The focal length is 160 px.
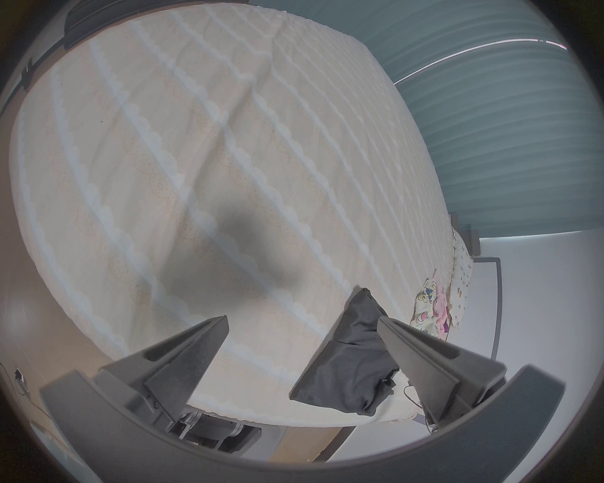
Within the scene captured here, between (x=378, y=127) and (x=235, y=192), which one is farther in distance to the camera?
(x=378, y=127)

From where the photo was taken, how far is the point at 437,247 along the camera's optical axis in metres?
0.653

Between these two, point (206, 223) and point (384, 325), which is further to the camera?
point (206, 223)

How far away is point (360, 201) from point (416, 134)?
841 millimetres

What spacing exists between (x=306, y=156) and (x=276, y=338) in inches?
9.42

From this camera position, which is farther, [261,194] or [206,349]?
[261,194]

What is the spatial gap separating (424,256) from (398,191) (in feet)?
0.939

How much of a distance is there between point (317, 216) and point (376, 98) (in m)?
0.530

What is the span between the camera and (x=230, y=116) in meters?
0.152

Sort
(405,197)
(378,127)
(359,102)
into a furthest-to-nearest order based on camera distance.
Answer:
(405,197)
(378,127)
(359,102)

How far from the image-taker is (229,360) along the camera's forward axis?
14.0cm

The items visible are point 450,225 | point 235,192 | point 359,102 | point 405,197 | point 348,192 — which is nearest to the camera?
point 235,192

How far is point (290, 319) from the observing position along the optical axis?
18.6 cm

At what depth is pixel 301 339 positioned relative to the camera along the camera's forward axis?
194 millimetres

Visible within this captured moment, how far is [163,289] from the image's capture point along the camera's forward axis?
114mm

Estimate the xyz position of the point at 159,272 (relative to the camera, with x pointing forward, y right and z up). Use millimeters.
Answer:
(113, -122, -27)

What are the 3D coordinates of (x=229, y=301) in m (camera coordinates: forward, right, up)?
(0.149, -0.070, -0.060)

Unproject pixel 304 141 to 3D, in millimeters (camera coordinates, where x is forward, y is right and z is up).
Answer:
(214, 6, 145)

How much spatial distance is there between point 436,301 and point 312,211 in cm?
60.3

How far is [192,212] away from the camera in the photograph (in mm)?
133

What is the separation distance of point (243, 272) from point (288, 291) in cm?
5.9

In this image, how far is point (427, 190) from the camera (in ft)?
2.062

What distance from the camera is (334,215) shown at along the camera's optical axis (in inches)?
9.39
